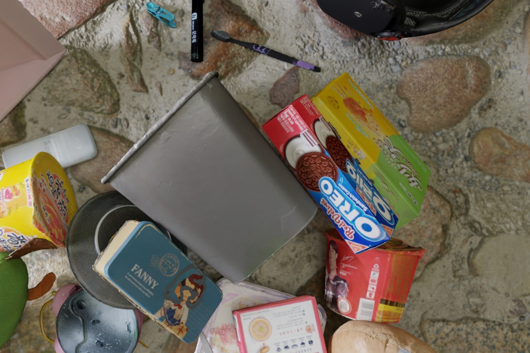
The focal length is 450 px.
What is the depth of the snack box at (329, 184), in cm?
57.2
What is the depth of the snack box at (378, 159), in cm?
65.3
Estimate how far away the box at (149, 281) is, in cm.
58.4
